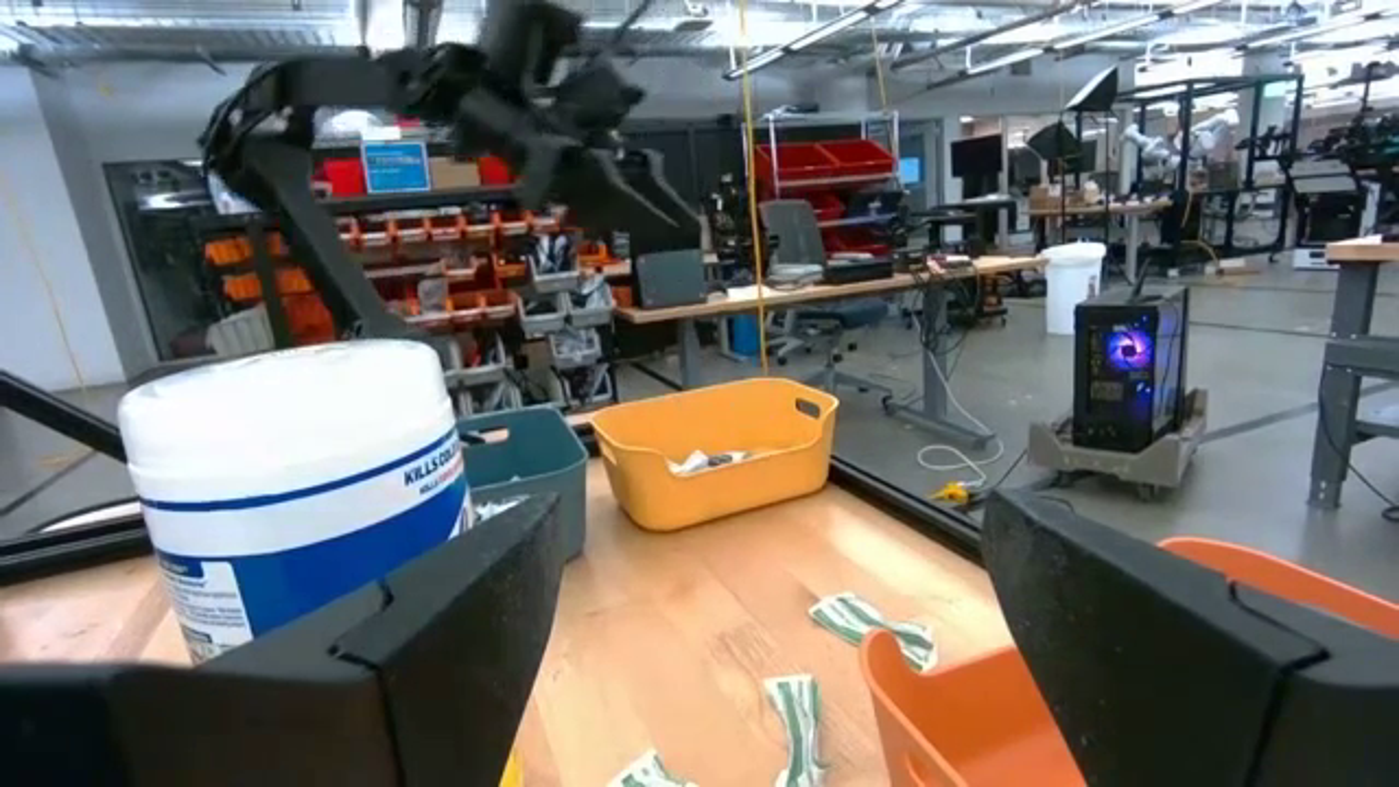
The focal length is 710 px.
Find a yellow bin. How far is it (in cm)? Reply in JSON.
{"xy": [766, 416], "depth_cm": 70.6}
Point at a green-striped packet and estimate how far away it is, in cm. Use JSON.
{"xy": [842, 613], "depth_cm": 44.0}
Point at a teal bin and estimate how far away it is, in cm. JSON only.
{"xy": [527, 460], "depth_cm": 68.0}
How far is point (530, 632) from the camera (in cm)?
9.1
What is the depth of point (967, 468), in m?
2.675
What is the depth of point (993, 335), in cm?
469.5
